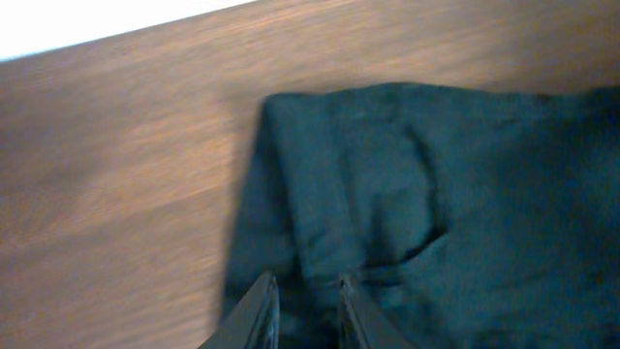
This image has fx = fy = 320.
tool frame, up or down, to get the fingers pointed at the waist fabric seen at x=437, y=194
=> Down.
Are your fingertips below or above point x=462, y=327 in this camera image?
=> Above.
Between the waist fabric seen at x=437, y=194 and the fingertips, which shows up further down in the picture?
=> The fingertips.
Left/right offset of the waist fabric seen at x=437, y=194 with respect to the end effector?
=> 102 millimetres right.
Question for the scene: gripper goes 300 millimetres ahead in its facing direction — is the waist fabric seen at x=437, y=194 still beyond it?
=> No.
